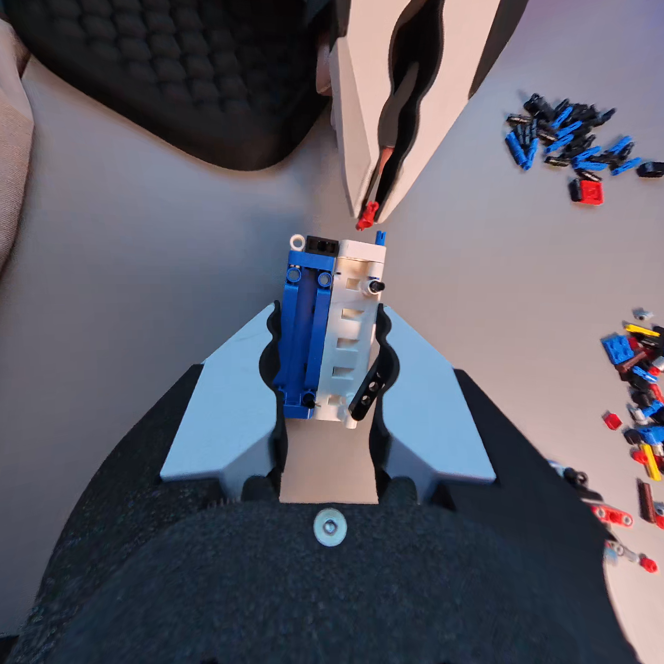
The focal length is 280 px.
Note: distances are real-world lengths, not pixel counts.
The Euclidean distance from the spot at pixel [120, 70] to the spot at pixel [303, 374] measures 198 mm.
From where the picture was taken, the blue peg at [380, 236] is about 142 mm away.
The camera sees the spot at pixel [129, 233] at a depth of 165 mm.
The spot at pixel [120, 70] sits 156 mm from the camera.
Seen from the camera, the spot at pixel [504, 236] lies at a depth of 198 mm.
The distance from the blue peg at [380, 236] to the spot at pixel [390, 441] is 105 mm.
Between the spot at pixel [303, 374] and the spot at pixel [255, 326], the one that lies farther from the camera is the spot at pixel [303, 374].
The Euclidean distance from the spot at pixel [85, 251] to the spot at pixel [504, 236] measures 268 mm.
